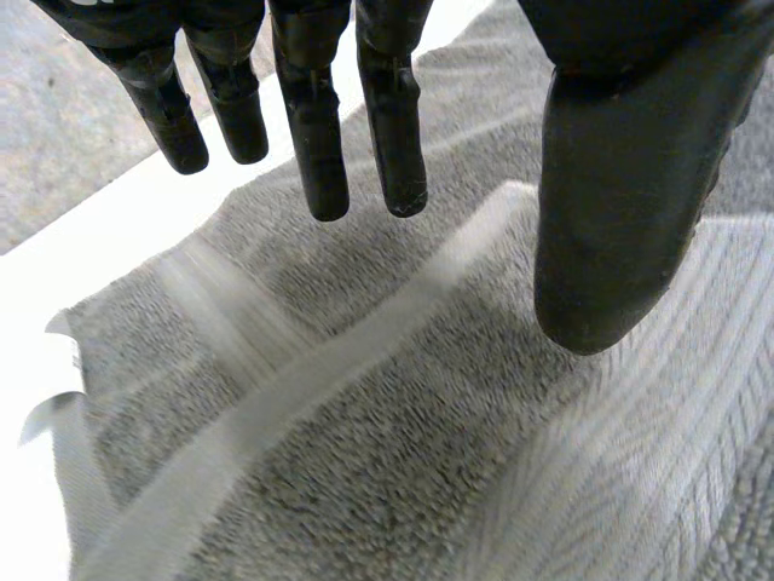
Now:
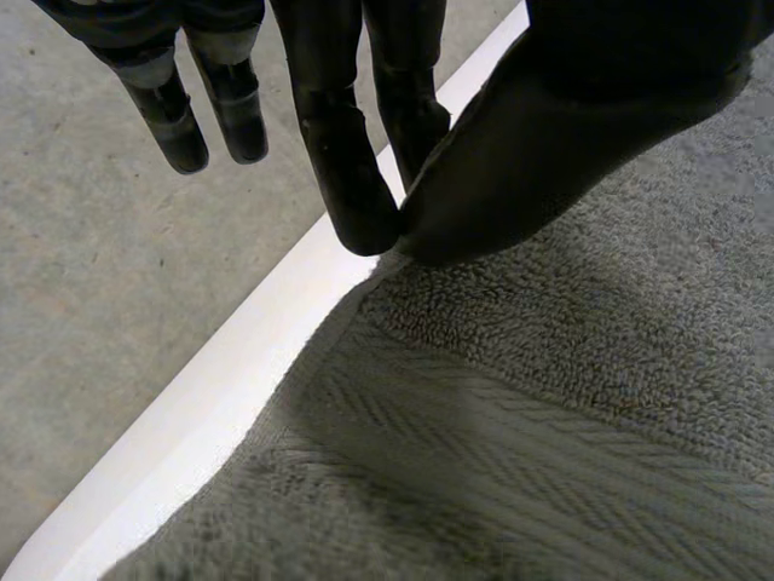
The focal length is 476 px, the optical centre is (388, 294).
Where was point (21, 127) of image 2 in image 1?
out of view
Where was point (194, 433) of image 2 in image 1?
[60, 277]
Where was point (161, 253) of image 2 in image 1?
[51, 70]
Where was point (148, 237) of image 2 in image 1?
[35, 44]
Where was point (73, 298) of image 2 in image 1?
out of view
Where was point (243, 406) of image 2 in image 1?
[125, 252]
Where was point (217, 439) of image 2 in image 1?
[86, 283]
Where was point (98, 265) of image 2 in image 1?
out of view
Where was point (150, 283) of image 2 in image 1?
[32, 104]
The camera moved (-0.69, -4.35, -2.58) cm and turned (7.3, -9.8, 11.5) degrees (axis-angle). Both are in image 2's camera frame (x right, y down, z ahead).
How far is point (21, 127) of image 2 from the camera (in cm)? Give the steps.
Same point in image 1: out of view, so can't triangulate
Estimated depth ≈ 45.6 cm
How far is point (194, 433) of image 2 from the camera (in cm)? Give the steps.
Same point in image 1: (60, 277)
Lens distortion: small
With the camera's turn undone = (60, 277) rotated by (-7.3, 9.8, -11.5) degrees = (174, 389)
Parallax in y = 389 − 433 = -44 px
Pixels from centre = 389 − 294 = 95 px
Depth = (focal length × move down − pixels from centre × move ahead) ÷ parallax = (476 × (-4.35) − 95 × (-2.58)) ÷ (-44) = (-2070.6 − (-245.1)) ÷ (-44) = -1825.5 ÷ (-44) = 41.5 cm
